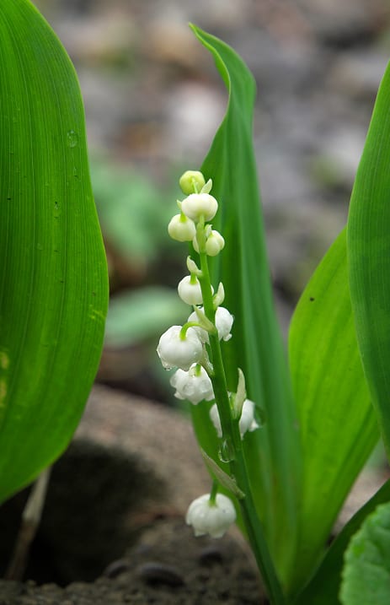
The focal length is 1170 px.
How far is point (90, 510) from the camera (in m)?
0.28
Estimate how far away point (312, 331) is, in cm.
21.1
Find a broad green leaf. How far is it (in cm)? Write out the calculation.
Pixel: (252, 314)
Opposite edges: (218, 40), (285, 584)
Size in pixels = √((285 - 218)² + (584 - 40)²) = 548 px
True size ≈ 10.0 cm
Depth = focal length · true size / size in pixels = 1170 · 10.0 / 548 = 21.4 cm
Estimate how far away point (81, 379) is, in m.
0.21
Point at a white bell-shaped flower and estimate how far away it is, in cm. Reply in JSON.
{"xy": [243, 422], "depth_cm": 18.6}
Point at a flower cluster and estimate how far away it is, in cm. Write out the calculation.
Pixel: (202, 337)
Opposite edges: (192, 170), (215, 535)
Size in pixels = √((215 - 192)² + (535 - 170)²) = 366 px
True size ≈ 5.3 cm
Depth = focal length · true size / size in pixels = 1170 · 5.3 / 366 = 16.9 cm
